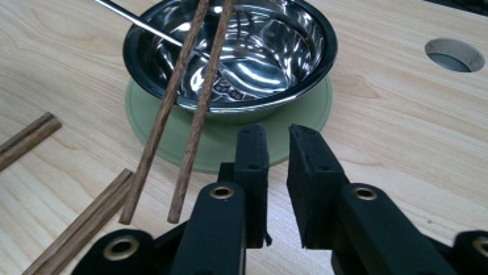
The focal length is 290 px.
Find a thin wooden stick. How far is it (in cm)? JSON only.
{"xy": [45, 267], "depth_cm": 14.7}
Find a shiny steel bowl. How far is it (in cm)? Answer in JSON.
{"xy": [279, 49], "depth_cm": 22.4}
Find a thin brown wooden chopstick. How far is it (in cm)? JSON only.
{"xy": [212, 67], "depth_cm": 17.2}
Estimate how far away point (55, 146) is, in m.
0.197
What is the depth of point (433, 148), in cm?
19.8
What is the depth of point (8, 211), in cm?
17.0
